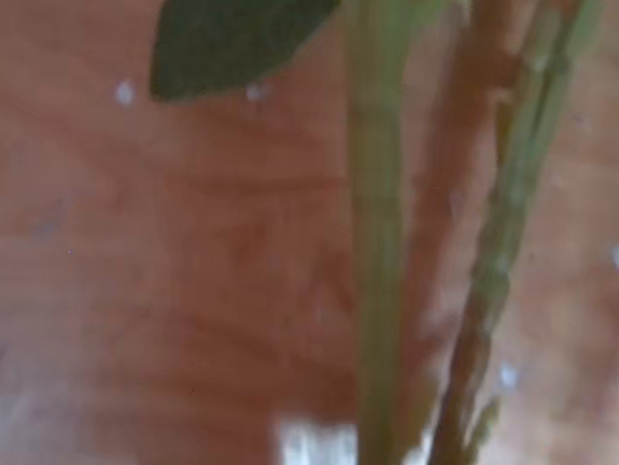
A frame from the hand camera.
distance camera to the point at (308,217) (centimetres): 9.6
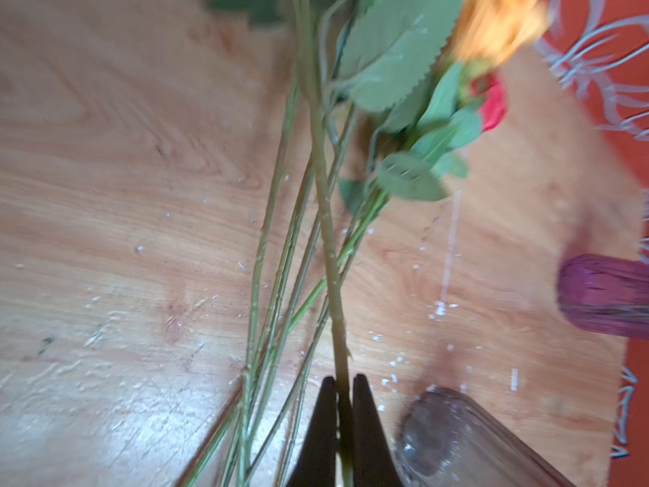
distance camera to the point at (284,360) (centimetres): 21.8
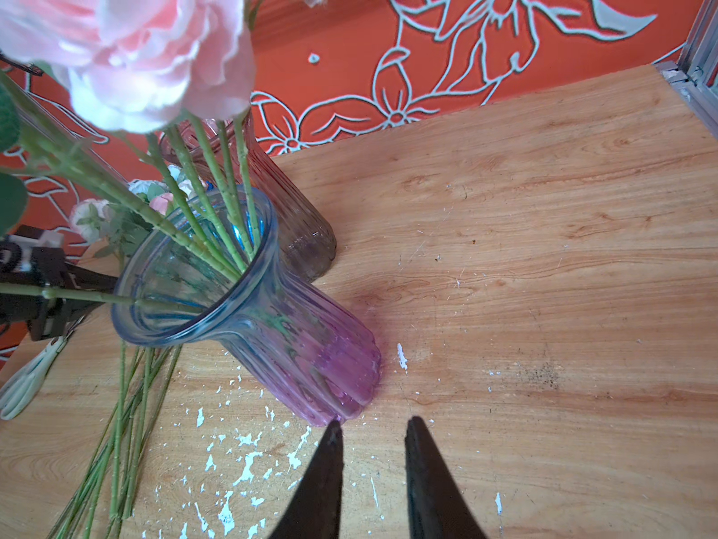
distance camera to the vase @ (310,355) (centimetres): 23.2
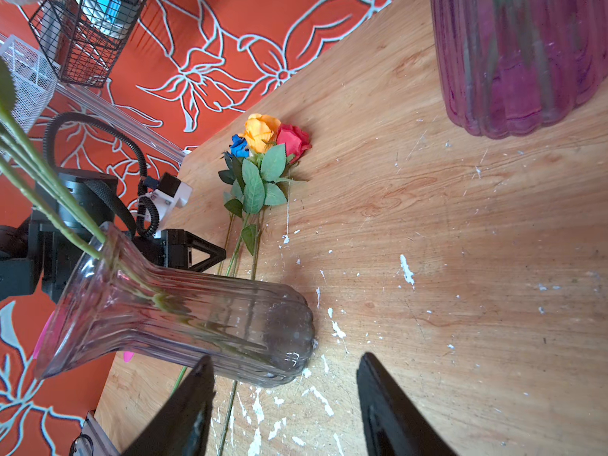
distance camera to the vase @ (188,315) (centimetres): 19.4
